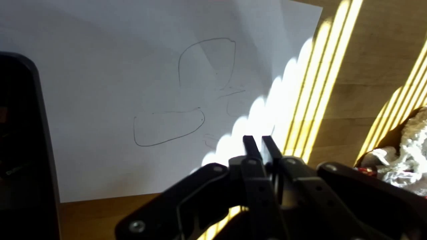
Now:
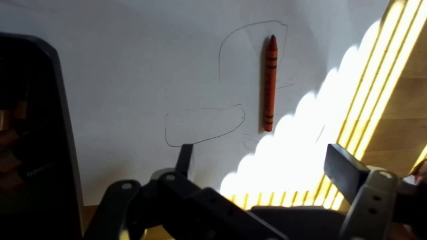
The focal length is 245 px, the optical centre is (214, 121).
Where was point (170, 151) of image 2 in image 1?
[139, 150]
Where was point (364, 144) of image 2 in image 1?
[311, 141]
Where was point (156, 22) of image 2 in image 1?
[123, 39]
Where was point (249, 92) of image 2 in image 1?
[206, 97]
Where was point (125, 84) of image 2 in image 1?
[97, 92]
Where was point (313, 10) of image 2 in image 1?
[255, 30]
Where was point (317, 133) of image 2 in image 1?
[269, 132]
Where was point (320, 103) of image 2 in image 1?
[269, 106]
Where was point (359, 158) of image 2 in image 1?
[308, 153]
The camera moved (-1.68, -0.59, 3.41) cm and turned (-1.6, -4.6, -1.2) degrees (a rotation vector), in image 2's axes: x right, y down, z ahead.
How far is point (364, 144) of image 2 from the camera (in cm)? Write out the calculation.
Match in image 1: (311, 141)
Lens distortion: small
Corrected for the turn = (311, 141) rotated by (1.6, 4.6, 1.2) degrees = (334, 137)
Parallax in x = 334 - 364 = -30 px
Pixels from centre = 334 - 214 = 120 px
Depth = (focal length * move right - pixels from centre * move ahead) / parallax = (245 * (-1.68) - 120 * 3.41) / (-30) = (-411.6 - 409.2) / (-30) = -820.8 / (-30) = 27.4 cm
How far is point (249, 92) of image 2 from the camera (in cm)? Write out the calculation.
Match in image 1: (206, 97)
Lens distortion: small
Corrected for the turn = (206, 97) rotated by (1.6, 4.6, 1.2) degrees = (226, 90)
Parallax in x = 226 - 249 = -23 px
Pixels from centre = 226 - 214 = 12 px
Depth = (focal length * move right - pixels from centre * move ahead) / parallax = (245 * (-1.68) - 12 * 3.41) / (-23) = (-411.6 - 40.92) / (-23) = -452.52 / (-23) = 19.7 cm
